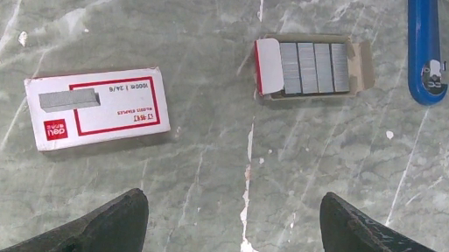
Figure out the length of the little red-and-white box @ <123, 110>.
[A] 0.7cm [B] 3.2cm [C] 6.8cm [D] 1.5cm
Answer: C
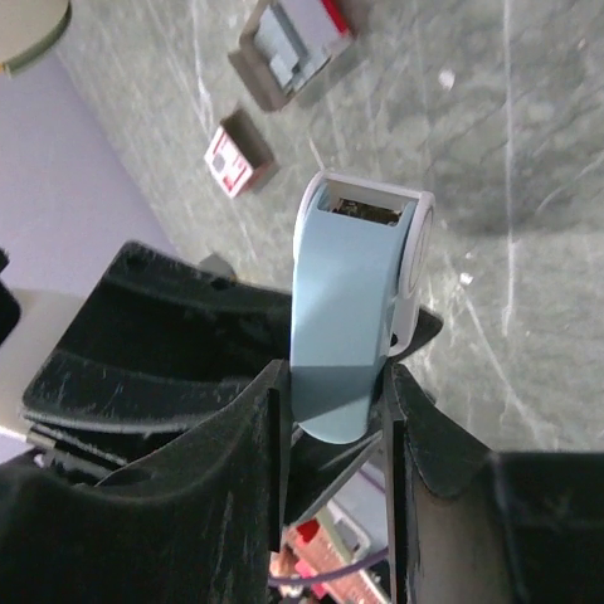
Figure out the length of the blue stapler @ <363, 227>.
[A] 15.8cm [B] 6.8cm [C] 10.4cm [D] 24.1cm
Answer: B
